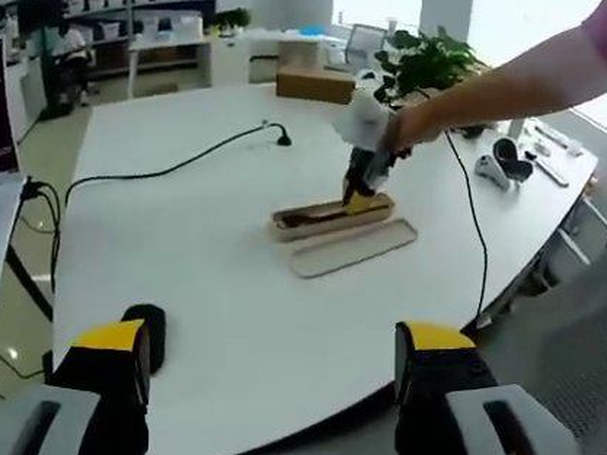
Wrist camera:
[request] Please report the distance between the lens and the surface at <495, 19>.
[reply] 1.91 m
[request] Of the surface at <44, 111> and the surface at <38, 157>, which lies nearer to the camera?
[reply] The surface at <38, 157>
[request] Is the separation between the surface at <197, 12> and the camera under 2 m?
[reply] Nope
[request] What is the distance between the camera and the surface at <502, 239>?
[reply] 0.56 m
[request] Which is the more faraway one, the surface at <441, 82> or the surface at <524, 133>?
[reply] The surface at <524, 133>
